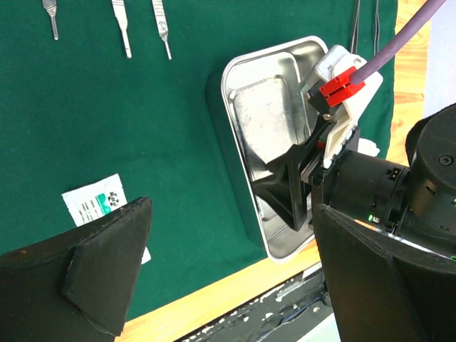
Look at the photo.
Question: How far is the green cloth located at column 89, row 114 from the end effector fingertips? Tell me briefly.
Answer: roughly 159 millimeters

